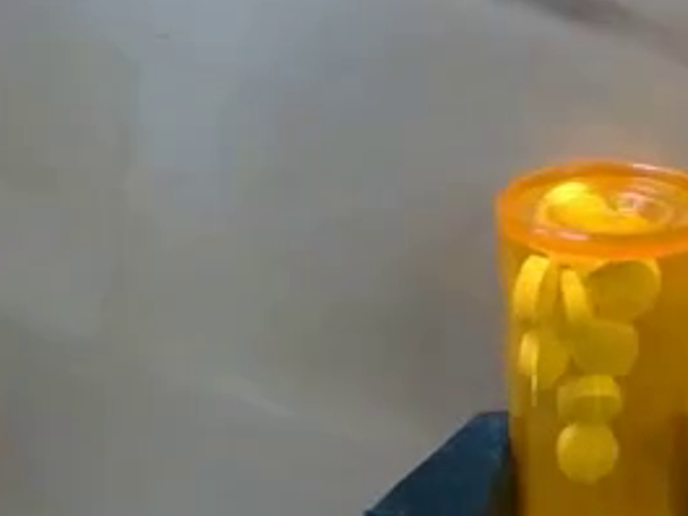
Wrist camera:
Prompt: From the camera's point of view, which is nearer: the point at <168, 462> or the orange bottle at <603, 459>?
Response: The orange bottle at <603, 459>.

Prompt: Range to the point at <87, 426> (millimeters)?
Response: About 134 millimeters.

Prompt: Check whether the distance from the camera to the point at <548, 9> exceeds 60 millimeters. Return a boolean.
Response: True

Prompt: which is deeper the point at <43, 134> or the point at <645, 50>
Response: The point at <43, 134>.

